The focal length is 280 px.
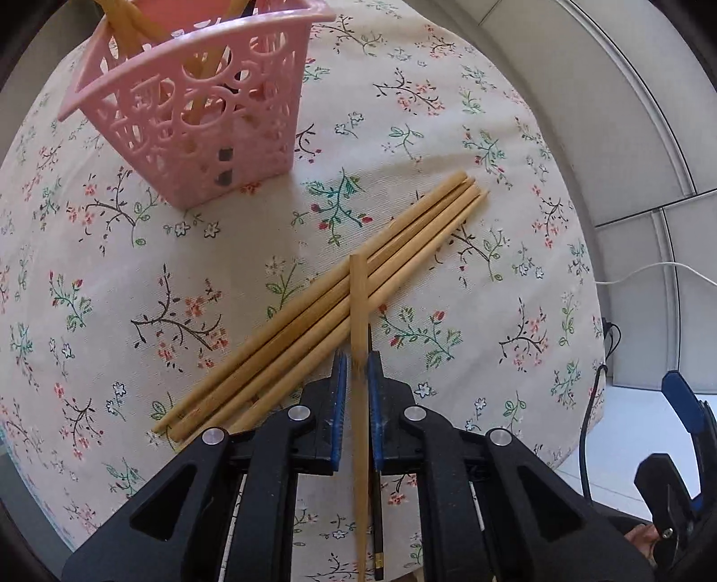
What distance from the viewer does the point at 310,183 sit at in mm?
139

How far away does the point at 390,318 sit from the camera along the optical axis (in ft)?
0.472

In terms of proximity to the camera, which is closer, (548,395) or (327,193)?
(327,193)

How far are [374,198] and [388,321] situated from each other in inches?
2.68

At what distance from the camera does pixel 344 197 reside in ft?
0.469

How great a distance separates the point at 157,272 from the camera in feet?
0.379

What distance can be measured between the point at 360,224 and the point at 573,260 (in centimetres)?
19.7

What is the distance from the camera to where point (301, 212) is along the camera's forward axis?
13.7 centimetres

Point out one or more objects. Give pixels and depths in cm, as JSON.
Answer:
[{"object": "light wooden chopstick", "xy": [359, 296], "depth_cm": 13.5}, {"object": "pink perforated holder", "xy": [197, 112], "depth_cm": 6.3}, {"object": "dark chopstick", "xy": [377, 515], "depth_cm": 12.8}]

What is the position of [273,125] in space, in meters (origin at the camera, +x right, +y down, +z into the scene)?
(-0.034, -0.066, 0.091)

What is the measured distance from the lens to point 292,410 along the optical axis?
0.077m

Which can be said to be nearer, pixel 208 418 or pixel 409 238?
pixel 208 418

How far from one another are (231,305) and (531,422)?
8.70 inches

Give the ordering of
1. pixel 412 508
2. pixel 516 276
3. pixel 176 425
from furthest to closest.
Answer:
pixel 516 276 → pixel 412 508 → pixel 176 425

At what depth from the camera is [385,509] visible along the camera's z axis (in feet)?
0.435

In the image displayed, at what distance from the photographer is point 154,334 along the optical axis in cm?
11.2

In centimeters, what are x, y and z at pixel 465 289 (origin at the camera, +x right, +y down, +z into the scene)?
(6.4, -0.2, 15.8)

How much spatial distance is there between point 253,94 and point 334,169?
0.079 meters
